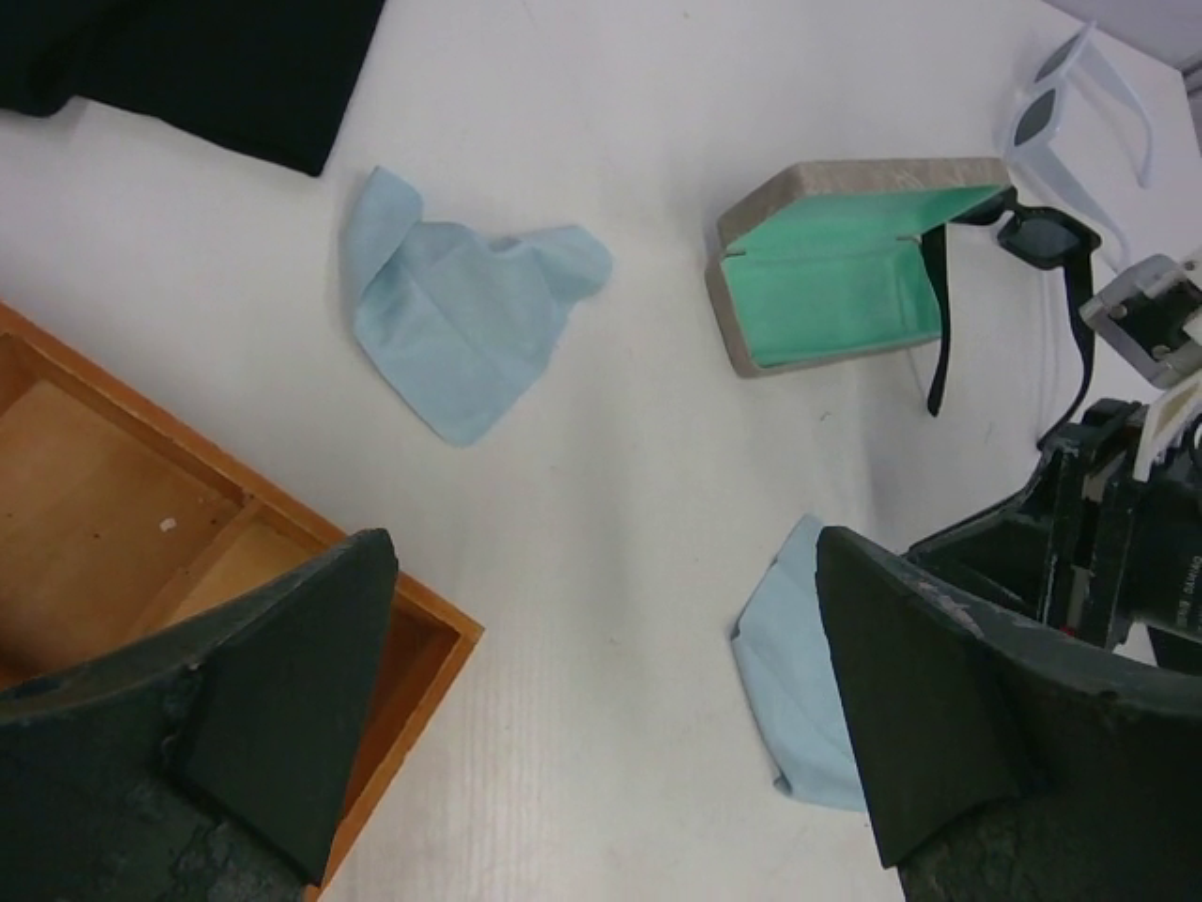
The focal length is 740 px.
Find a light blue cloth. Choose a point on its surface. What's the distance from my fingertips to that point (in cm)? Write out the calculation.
Where the fingertips would meet: pixel (601, 544), depth: about 14.9 cm
Light blue cloth: pixel (461, 314), depth: about 31.4 cm
Forward = object depth - fingertip depth = 31.4 - 14.9 = 16.5 cm
Right of the fingertips: about -6.3 cm
Down from the fingertips: about -7.7 cm
Distance = sqrt(forward^2 + right^2 + down^2) = sqrt(16.5^2 + (-6.3)^2 + (-7.7)^2) = 19.3 cm
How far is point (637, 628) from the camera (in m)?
0.331
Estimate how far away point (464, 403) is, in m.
0.316
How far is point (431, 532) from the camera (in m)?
0.299
